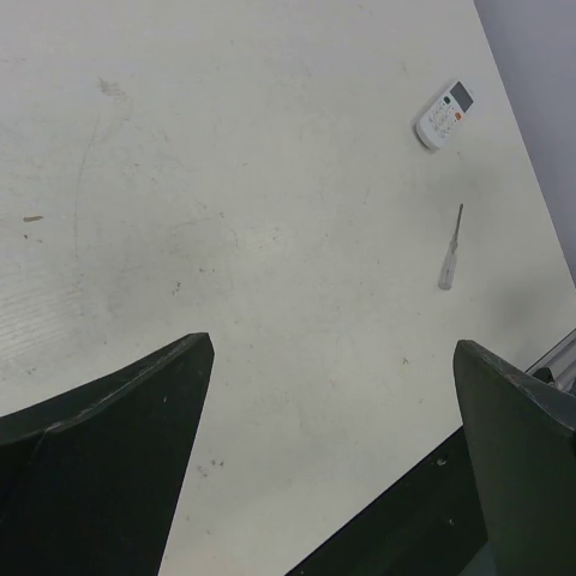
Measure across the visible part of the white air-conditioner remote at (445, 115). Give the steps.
Actual size ≈ 4.1 cm
Edges: (433, 104), (455, 125)
Apparent size = √((455 - 433)² + (125 - 104)²) = 30 px
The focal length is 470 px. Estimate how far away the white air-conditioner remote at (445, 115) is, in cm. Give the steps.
Depth = focal length · actual size / apparent size = 470 · 4.1 / 30 = 64.2 cm
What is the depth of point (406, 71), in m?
0.621
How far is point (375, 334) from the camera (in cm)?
51.2
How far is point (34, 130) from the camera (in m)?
0.348
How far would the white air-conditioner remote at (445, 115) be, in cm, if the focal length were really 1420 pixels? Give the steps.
Depth = focal length · actual size / apparent size = 1420 · 4.1 / 30 = 194.1 cm
